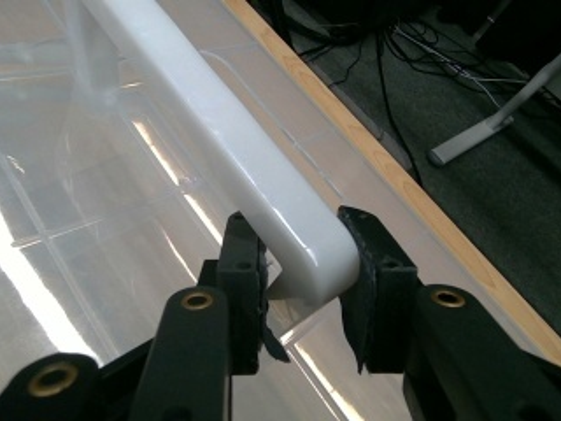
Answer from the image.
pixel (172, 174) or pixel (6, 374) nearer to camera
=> pixel (6, 374)
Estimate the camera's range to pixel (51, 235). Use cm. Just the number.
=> 29.7
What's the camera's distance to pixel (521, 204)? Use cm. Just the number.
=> 140.8
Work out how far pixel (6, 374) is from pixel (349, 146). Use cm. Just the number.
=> 36.4
